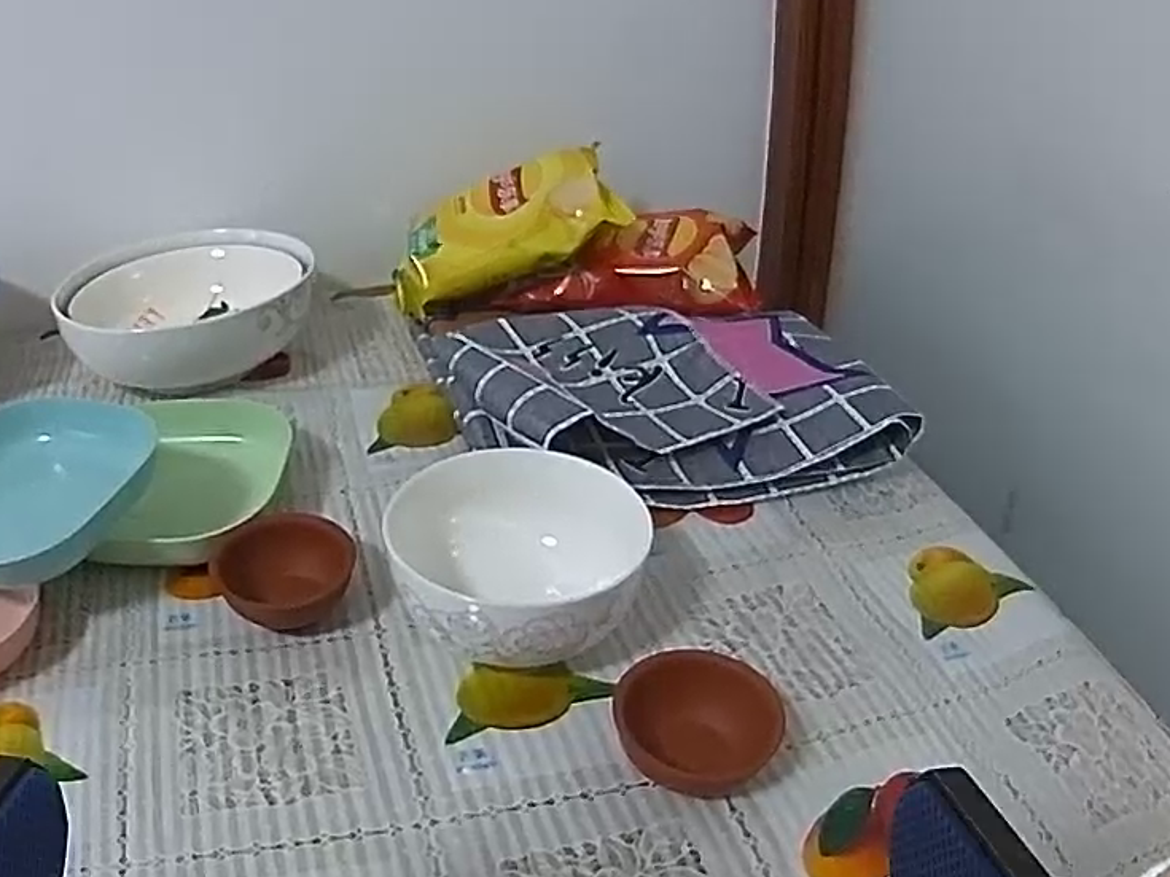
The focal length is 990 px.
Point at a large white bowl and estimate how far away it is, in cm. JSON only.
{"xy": [514, 551], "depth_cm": 48.4}
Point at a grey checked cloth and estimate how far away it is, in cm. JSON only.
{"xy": [699, 408], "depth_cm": 58.3}
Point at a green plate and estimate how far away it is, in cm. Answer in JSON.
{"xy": [222, 451], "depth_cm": 59.8}
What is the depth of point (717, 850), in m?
0.359
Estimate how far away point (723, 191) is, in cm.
85.7
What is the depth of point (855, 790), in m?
0.379
